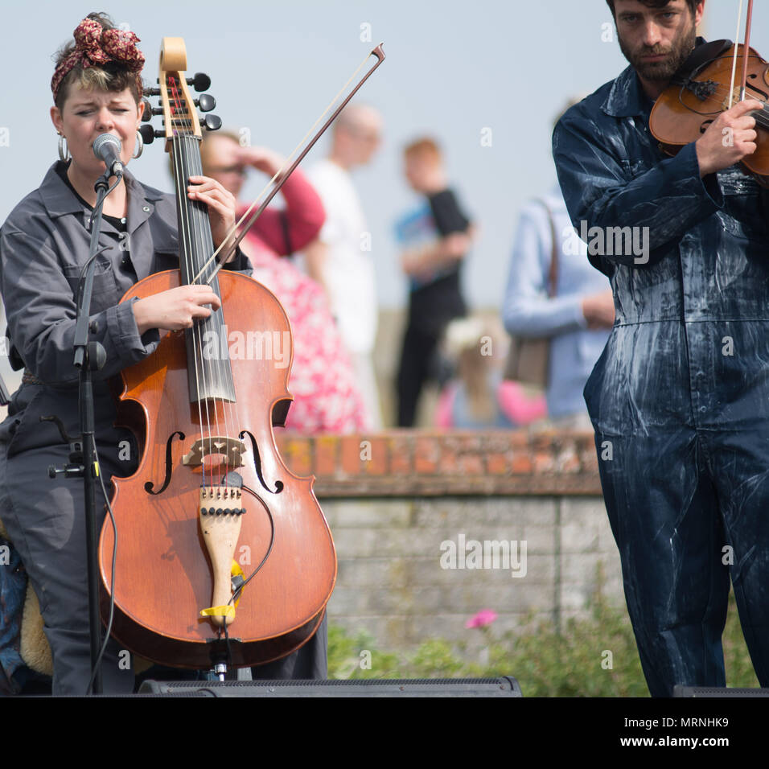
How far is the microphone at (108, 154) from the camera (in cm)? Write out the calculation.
Edge pixels: (105, 133), (109, 176)
Real size parallel to the image plane ≈ 8.7 cm
Apparent size = √((109 − 105)² + (176 − 133)²) = 43 px
Focal length ≈ 2400 px
Depth = focal length × real size ÷ apparent size = 2400 × 8.7 ÷ 43 = 485.6 cm
